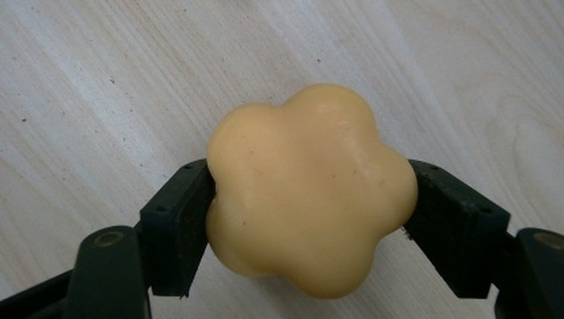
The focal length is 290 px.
From the camera's point of view, is the yellow flower-shaped soap @ (309,190) or the spot at (350,63) farther away?
Answer: The spot at (350,63)
Between the spot at (350,63) and the yellow flower-shaped soap @ (309,190), how far is it? Report lengths in cm.
Answer: About 7.6 centimetres
Next, the distance between the spot at (431,188) and the spot at (502,96). Report lengths in cm.
Answer: About 8.8 centimetres
What's the depth to the spot at (270,279)? Report lengths in cm.
Answer: About 12.3 centimetres
Would the spot at (502,96) be farther from the viewpoint than the spot at (222,196)? (yes/no)
Answer: Yes
Please compare the spot at (431,188) and the spot at (389,245) and say which is nearer to the camera.
Answer: The spot at (431,188)
Measure the spot at (270,279) to the spot at (222,196), straight line. Report lengths in cm.
Answer: About 6.2 centimetres
Where along the depth axis is the spot at (350,85), counting from the camera? Report lengths in cm.
Answer: About 12.7 centimetres
